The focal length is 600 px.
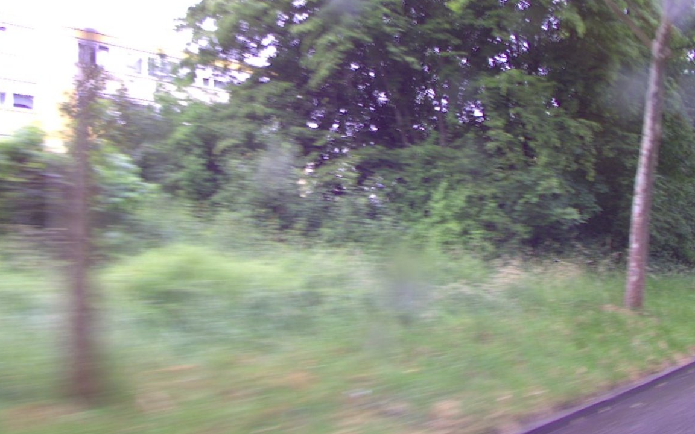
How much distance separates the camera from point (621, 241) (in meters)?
21.4

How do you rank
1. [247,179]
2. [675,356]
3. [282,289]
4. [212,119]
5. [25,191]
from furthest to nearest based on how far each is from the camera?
[212,119] → [247,179] → [25,191] → [675,356] → [282,289]

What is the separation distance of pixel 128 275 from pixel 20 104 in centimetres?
3150

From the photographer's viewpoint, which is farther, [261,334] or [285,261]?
[285,261]

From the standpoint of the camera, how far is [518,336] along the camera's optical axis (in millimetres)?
8055

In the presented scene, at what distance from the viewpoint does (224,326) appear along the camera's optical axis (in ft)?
21.8

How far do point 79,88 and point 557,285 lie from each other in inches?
385

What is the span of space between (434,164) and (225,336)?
12.2m

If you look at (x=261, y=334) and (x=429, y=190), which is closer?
(x=261, y=334)

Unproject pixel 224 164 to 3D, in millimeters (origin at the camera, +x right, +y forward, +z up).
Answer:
(-3545, 17138, 1454)

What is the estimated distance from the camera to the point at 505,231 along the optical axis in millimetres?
16460

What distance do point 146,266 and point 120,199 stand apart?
5.32m

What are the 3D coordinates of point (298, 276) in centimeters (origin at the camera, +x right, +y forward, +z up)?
(-70, 855, -83)

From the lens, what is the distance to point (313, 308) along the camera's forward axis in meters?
8.42

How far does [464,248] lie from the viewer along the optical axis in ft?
47.8

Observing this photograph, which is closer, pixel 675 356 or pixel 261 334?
pixel 261 334

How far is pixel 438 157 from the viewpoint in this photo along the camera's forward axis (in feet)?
57.3

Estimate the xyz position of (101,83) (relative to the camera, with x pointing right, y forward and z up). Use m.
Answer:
(-1.84, 4.45, 0.96)

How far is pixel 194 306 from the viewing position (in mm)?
6904

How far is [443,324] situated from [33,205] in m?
7.84

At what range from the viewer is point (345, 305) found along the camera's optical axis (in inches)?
323

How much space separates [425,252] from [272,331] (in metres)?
7.06

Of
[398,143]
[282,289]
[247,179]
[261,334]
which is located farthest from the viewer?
[398,143]
